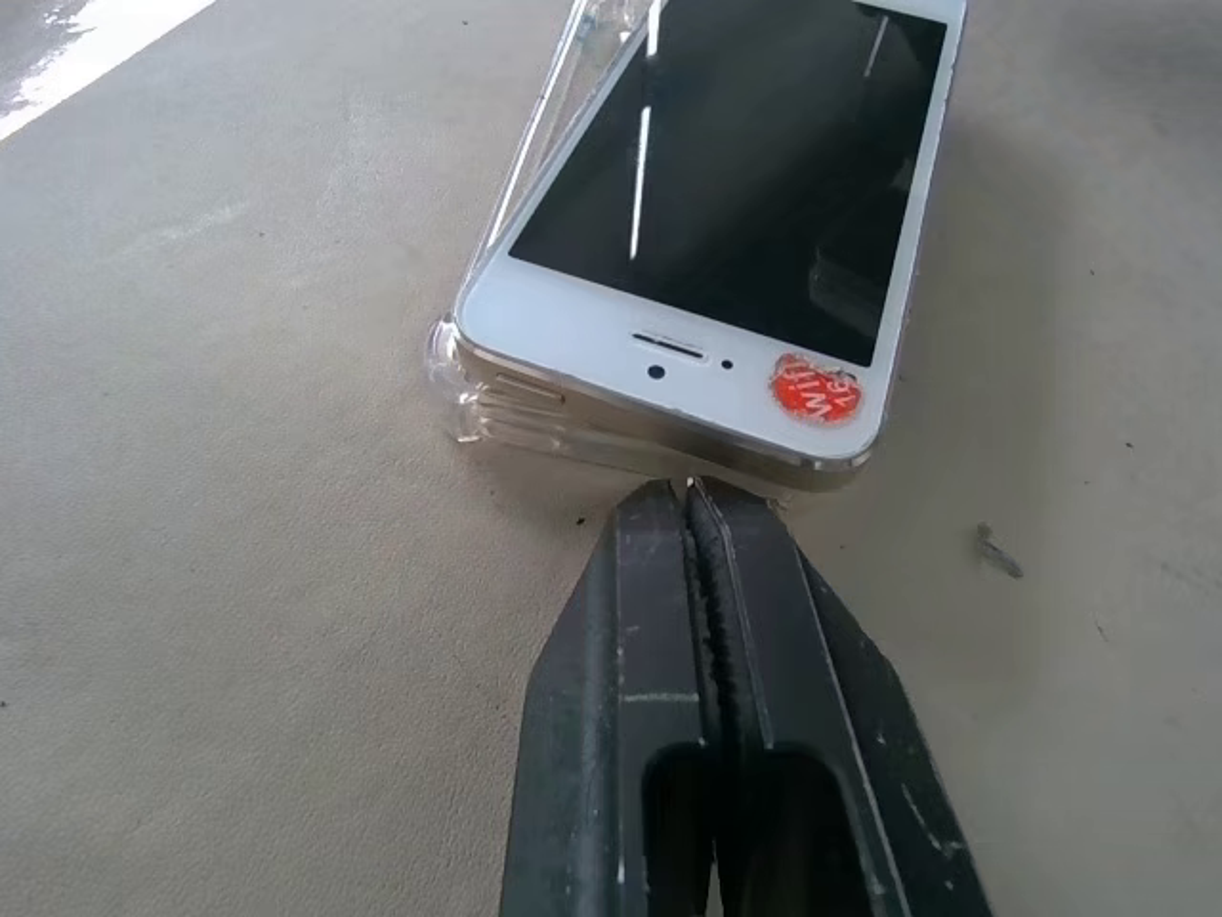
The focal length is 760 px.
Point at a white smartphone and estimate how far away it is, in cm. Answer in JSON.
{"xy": [673, 285], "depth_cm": 10.5}
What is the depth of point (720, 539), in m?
0.084
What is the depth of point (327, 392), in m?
0.108
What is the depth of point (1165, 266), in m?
0.135
